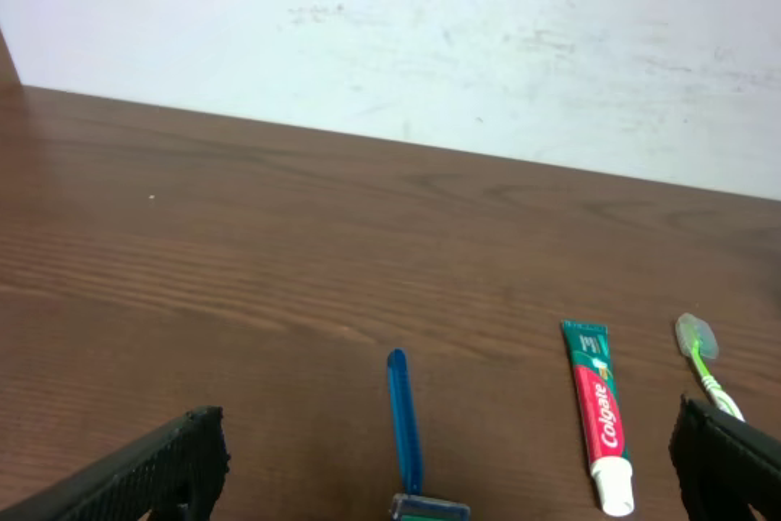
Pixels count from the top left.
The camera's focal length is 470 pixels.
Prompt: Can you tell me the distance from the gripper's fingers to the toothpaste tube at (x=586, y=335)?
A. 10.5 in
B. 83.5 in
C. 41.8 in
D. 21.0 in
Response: A

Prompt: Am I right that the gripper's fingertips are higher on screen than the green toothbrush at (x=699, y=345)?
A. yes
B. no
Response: B

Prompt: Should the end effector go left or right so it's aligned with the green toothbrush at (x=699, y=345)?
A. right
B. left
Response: A

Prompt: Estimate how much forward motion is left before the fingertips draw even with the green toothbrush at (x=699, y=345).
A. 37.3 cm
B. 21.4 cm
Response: B

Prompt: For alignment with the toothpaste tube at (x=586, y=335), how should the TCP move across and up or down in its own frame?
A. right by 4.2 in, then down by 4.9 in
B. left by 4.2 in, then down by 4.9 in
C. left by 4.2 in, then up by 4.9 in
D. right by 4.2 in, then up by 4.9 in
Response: A

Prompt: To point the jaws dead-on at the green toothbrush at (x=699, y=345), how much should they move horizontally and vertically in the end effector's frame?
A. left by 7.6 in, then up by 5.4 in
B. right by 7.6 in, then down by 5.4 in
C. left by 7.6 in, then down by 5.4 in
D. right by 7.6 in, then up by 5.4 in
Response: B

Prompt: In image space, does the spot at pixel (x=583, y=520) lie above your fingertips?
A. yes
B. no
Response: B

